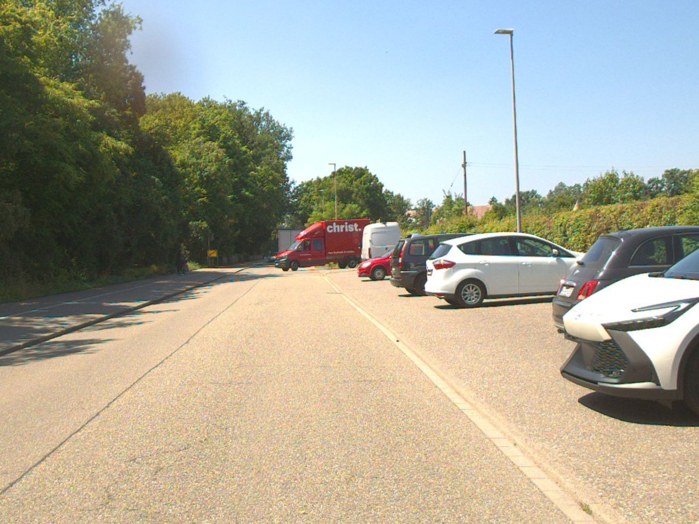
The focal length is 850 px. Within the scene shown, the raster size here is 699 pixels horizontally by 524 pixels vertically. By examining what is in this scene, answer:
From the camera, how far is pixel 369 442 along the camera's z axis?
21.9ft

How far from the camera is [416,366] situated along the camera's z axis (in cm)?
1093

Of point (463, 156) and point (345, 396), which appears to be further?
point (463, 156)

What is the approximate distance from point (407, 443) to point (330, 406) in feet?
5.29

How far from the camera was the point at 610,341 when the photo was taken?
7368mm

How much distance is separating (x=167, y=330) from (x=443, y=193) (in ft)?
204

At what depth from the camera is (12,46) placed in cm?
3078

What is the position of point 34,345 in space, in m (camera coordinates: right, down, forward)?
(-5.77, 1.46, 15.43)

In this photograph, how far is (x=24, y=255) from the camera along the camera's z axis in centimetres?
3324

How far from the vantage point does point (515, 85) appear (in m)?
30.1

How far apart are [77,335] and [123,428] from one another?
10674mm

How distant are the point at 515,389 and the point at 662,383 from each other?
6.60ft

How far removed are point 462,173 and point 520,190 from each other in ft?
121

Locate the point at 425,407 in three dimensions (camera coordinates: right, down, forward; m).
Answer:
(0.71, 1.30, 8.10)

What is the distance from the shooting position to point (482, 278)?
772 inches

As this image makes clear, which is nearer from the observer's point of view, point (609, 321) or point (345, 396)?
point (609, 321)

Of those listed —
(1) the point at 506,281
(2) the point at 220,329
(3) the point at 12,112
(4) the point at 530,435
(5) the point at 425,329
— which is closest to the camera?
(4) the point at 530,435

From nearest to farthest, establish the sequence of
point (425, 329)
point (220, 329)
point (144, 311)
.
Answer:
point (425, 329) < point (220, 329) < point (144, 311)

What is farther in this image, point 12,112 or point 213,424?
point 12,112

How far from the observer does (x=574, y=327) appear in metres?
7.96

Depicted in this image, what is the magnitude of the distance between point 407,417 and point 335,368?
2994 mm

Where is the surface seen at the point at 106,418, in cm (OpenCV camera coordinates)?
(-219, 134, 761)

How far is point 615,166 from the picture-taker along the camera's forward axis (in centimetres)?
3025
